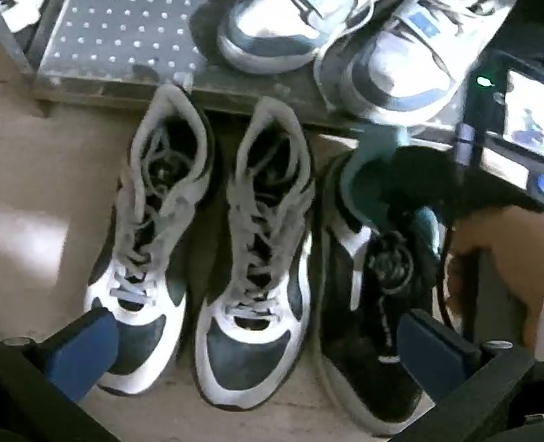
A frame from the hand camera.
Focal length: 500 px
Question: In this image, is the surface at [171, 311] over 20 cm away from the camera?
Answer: Yes

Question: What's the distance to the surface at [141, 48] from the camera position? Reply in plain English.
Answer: From the viewpoint of this photo, the surface at [141, 48] is 45.7 cm away.

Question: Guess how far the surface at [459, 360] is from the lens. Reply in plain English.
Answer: The surface at [459, 360] has a depth from the camera of 10.2 cm.

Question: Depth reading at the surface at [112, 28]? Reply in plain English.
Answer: The distance between the lens and the surface at [112, 28] is 46.1 cm.

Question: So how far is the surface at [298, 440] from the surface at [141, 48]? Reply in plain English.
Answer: Taking depth into account, the surface at [298, 440] and the surface at [141, 48] are 39.9 cm apart.

